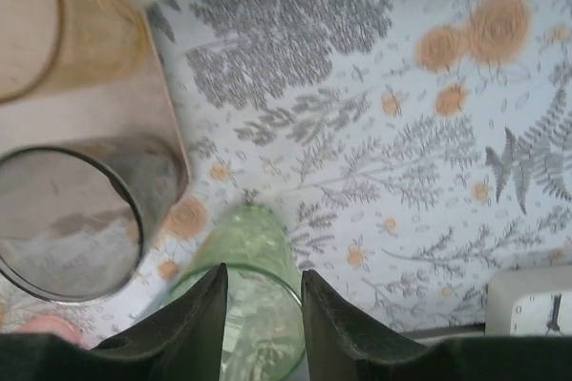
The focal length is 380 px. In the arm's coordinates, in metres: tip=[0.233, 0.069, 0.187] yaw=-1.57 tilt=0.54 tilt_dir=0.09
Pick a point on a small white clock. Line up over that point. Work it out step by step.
Small white clock: at (529, 301)
Going straight down, the gripper lands at: (278, 182)
Offset right in the image ≈ 0.214 m
Offset up in the image ≈ -0.096 m
Image right, in the arm's axes = (cos(yaw), sin(yaw)) = (cos(-1.57), sin(-1.57)) = (0.001, -1.000)
Image up, in the arm's axes = (-sin(yaw), cos(yaw)) = (1.000, 0.001)
Move = offset right × image right + offset up × image up = 0.214 × (0.001, -1.000) + (-0.096) × (1.000, 0.001) = (-0.096, -0.214) m
New position = tip + move = (0.233, 0.069) + (-0.096, -0.214) = (0.137, -0.145) m
Length of the move = √((-0.096)² + (-0.214)²) = 0.235 m
Lined up already (within 0.02 m)? 0.235 ≥ 0.02, so no
